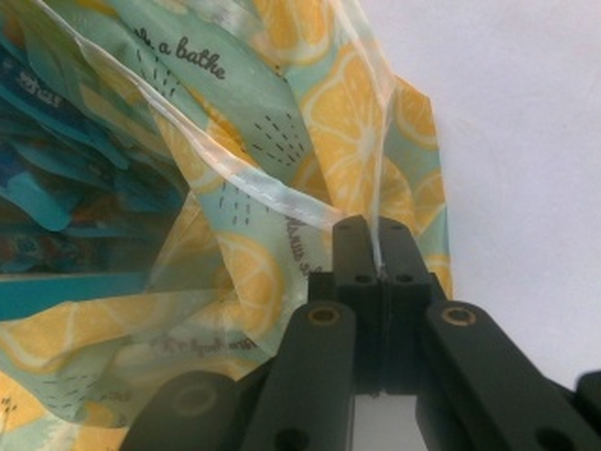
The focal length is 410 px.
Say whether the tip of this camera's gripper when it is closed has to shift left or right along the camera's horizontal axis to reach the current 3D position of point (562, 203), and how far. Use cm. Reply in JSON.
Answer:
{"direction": "right", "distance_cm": 9.9}

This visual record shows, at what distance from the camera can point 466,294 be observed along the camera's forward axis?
6.96 inches

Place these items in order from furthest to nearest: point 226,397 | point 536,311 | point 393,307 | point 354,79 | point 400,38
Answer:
point 400,38 → point 536,311 → point 354,79 → point 393,307 → point 226,397

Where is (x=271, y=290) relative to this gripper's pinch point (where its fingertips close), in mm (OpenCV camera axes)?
(-26, 12, 8)

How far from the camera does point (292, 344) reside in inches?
2.51

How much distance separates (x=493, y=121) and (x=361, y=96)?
0.101 metres

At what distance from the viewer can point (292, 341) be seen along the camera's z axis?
0.065 m

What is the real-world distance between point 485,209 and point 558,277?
0.043 meters

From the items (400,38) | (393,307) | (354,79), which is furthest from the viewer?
(400,38)

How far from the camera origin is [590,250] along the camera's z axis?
168 millimetres

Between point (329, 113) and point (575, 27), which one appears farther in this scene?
point (575, 27)

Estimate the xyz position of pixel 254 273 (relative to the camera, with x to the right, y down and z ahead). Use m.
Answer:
(-0.013, 0.014, 0.117)

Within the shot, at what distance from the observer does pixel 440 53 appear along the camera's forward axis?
19.0 cm

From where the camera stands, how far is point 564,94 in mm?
177

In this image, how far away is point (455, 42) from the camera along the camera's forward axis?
18.9cm

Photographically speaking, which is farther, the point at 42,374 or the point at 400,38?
the point at 400,38

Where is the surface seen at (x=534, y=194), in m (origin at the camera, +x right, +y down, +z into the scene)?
(0.105, -0.014, 0.175)

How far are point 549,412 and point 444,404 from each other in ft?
0.066

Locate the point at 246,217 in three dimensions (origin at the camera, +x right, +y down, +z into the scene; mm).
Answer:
(-14, -2, 113)

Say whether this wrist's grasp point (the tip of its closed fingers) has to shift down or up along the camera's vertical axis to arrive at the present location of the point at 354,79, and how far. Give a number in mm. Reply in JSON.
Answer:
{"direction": "up", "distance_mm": 47}

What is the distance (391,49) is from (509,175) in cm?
8.2

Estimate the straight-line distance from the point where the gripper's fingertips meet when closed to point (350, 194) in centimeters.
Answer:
1.6

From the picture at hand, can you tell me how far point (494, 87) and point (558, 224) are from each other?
69 mm

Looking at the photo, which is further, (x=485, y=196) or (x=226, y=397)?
(x=485, y=196)

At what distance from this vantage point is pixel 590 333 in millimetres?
164

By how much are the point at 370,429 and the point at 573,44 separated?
19.9cm

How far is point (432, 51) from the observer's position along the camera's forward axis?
0.191m
